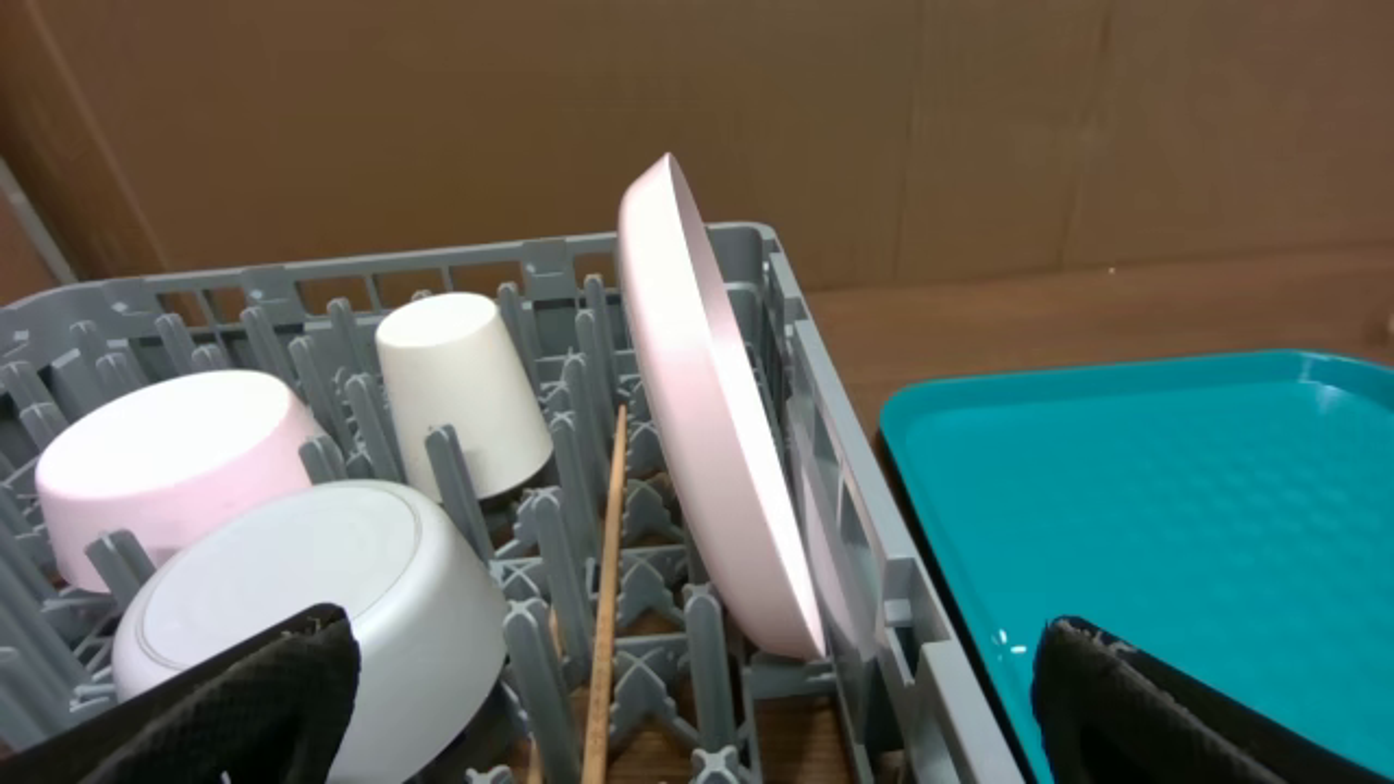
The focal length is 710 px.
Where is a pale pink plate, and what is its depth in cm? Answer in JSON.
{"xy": [693, 366], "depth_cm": 17.6}
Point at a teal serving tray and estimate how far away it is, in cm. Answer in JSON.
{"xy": [1155, 497], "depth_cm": 35.2}
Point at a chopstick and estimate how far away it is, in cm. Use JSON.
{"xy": [602, 660], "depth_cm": 25.7}
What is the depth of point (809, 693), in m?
0.265
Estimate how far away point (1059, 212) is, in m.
0.587
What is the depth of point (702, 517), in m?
0.181
